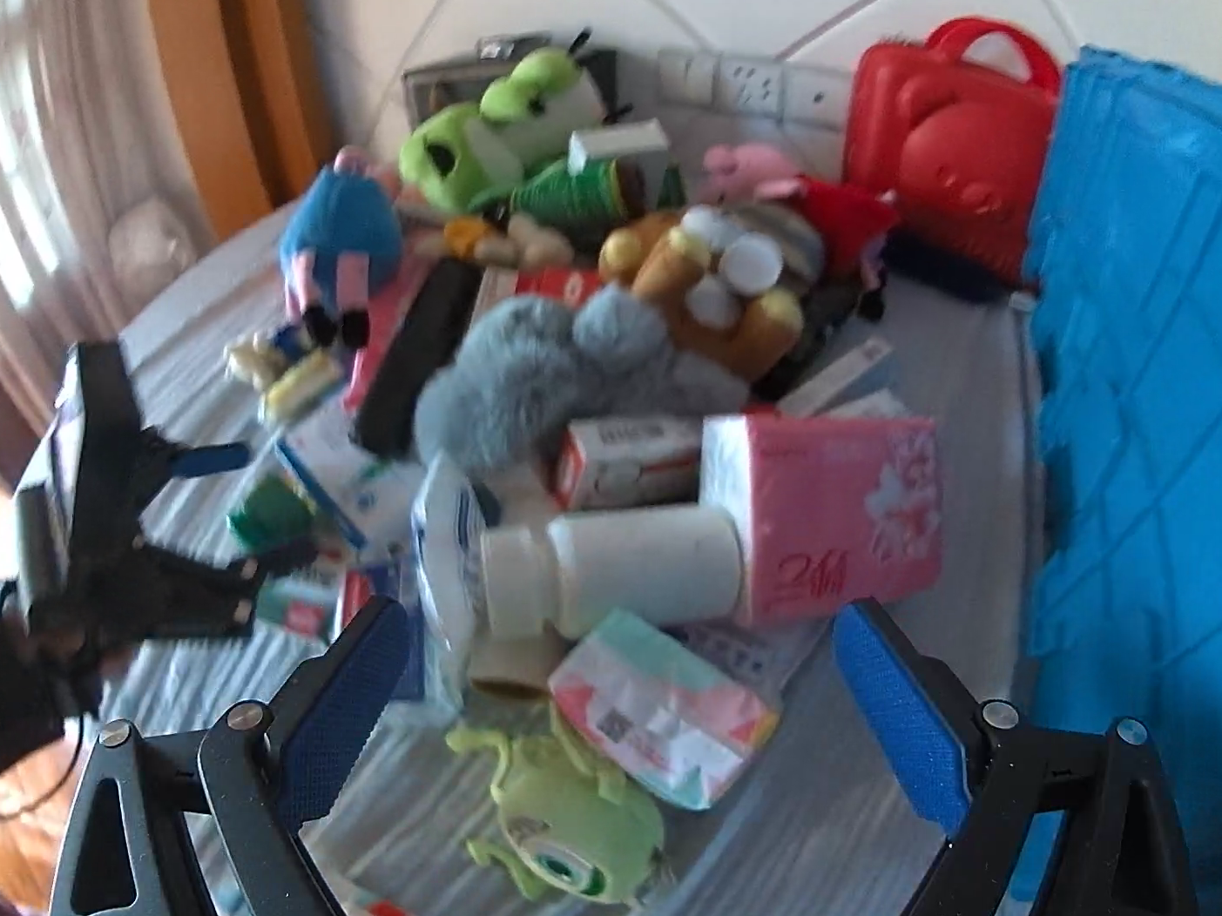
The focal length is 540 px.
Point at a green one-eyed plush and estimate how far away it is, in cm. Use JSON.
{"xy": [466, 152], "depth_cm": 40.9}
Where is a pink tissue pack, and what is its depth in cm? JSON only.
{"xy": [833, 506], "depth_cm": 21.6}
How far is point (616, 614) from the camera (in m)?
0.186
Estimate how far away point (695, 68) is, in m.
0.548
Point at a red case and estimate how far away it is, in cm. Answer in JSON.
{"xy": [949, 132], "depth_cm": 37.7}
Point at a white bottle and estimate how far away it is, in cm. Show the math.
Location: (669, 565)
Edge pixels: (485, 589), (740, 552)
Size in the image = √((740 − 485)² + (589 − 552)²) = 258 px
True size ≈ 10.3 cm
Distance = focal length × true size / size in the image = 540 × 10.3 / 258 = 21.6 cm
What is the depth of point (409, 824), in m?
0.193
